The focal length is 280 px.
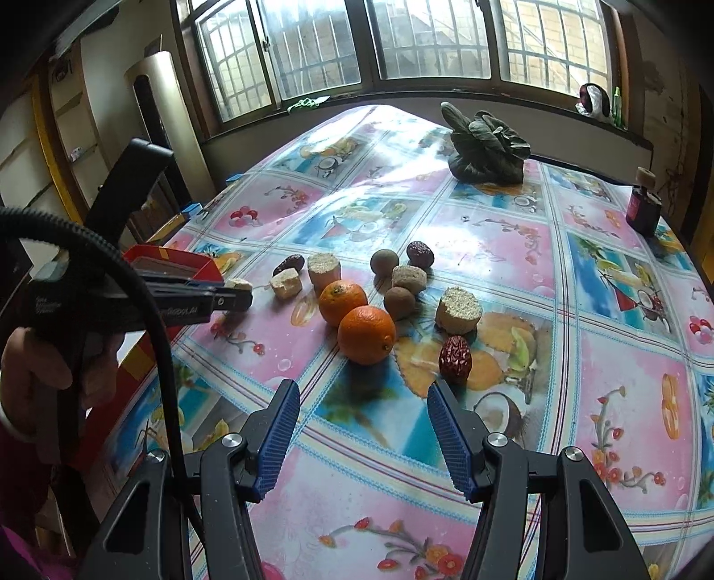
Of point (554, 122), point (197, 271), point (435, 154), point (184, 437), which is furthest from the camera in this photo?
point (554, 122)

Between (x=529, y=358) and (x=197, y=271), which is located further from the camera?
(x=197, y=271)

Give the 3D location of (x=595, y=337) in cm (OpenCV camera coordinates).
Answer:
(17.4, 1.5, 14.7)

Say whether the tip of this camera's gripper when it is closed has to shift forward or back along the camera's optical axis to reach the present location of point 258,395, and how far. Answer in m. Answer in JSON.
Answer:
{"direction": "forward", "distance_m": 0.038}

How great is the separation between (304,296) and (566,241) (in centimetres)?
27.2

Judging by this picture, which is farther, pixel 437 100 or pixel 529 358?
pixel 437 100

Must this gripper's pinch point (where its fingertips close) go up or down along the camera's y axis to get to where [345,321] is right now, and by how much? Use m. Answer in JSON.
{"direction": "up", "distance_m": 0.034}

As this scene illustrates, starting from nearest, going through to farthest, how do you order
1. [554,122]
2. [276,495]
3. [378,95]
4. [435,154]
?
[276,495]
[435,154]
[554,122]
[378,95]

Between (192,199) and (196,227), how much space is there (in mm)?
1650

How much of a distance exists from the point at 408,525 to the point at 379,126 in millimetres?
574

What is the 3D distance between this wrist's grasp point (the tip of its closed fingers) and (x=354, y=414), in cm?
2.9

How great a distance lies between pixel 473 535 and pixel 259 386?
0.157 m

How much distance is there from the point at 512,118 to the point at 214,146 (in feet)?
6.179

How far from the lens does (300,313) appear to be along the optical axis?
213 mm

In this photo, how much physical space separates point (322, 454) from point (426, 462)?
0.056 m

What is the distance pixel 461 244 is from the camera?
0.238m

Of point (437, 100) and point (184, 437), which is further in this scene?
point (437, 100)

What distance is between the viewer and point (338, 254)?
258 millimetres

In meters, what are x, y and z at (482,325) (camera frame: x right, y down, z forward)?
(0.084, 0.006, 0.176)

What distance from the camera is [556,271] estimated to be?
197 mm

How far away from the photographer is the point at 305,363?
180 millimetres

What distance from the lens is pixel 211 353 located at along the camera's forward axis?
0.658 feet

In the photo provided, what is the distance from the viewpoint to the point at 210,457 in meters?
0.064

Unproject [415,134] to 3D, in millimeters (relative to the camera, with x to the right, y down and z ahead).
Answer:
(107, -348, 434)

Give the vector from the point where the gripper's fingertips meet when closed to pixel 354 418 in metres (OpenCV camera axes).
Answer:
(-0.004, 0.021, 0.020)

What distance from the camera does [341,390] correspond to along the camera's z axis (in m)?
0.163

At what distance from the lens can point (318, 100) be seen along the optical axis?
1.135 m
